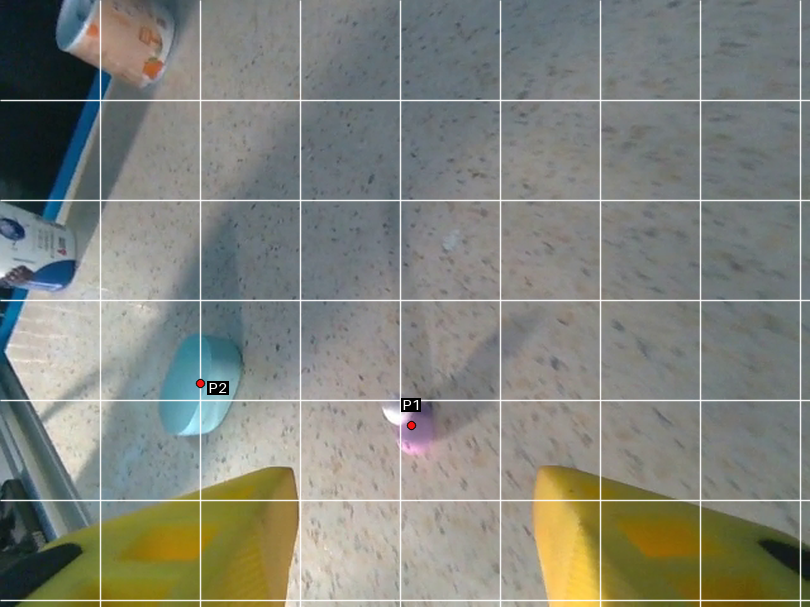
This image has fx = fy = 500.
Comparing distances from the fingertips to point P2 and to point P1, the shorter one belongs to point P1.
